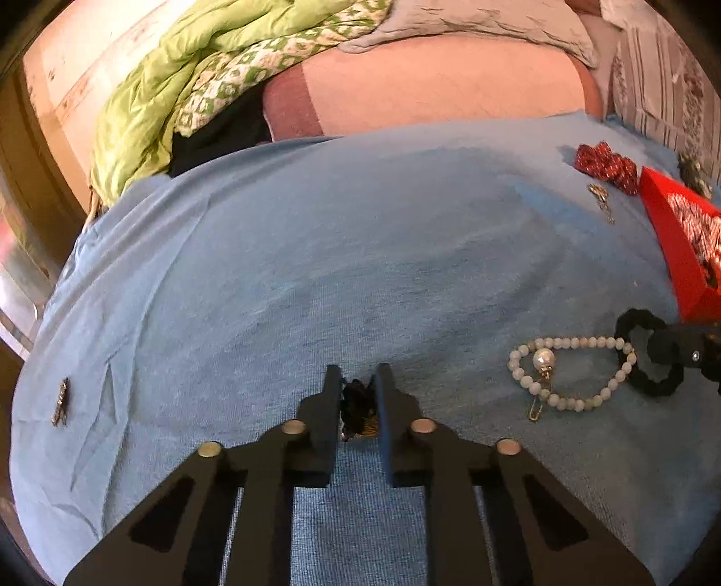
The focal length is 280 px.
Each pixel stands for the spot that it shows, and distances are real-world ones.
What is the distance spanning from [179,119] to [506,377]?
68.1 cm

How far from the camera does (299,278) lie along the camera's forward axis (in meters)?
0.189

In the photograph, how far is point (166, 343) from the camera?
174 millimetres

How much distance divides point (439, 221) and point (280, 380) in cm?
15.9

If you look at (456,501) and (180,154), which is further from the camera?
(180,154)

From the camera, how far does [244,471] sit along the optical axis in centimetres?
6.2

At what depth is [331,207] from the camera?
246 millimetres

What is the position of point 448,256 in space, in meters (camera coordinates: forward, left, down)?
(0.175, -0.059, -0.029)

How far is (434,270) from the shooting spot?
169 mm

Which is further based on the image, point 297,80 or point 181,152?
point 181,152

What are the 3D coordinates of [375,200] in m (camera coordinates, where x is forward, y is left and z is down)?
(0.239, -0.015, -0.091)

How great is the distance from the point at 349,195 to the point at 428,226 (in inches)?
3.71

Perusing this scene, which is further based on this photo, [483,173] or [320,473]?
[483,173]

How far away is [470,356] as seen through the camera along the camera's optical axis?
128 mm

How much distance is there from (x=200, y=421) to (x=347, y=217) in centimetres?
19.0

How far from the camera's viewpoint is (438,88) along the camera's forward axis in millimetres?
387

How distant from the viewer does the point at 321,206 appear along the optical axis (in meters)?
0.251

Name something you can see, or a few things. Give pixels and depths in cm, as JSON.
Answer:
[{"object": "small black-and-gold trinket", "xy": [357, 408], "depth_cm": 11.0}, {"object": "blue cloth", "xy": [314, 271], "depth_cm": 19.1}]
